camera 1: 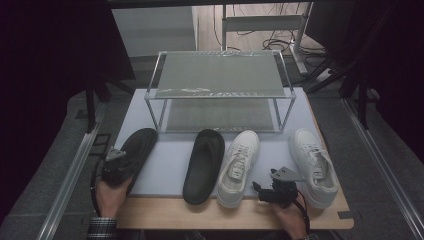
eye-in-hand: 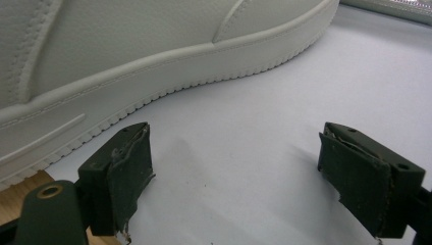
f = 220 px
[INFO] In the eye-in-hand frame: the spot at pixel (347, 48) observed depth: 6.3in
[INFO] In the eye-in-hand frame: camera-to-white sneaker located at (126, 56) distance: 3.8in
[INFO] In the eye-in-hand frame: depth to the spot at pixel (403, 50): 6.2in
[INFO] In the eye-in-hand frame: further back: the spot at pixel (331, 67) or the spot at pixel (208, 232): the spot at pixel (331, 67)
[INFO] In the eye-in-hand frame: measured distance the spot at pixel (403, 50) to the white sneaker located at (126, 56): 7.3in
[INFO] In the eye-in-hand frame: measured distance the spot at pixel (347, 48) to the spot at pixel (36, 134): 7.6in
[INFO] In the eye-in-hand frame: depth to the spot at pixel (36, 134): 3.6in
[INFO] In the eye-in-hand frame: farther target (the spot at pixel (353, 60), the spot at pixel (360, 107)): the spot at pixel (353, 60)
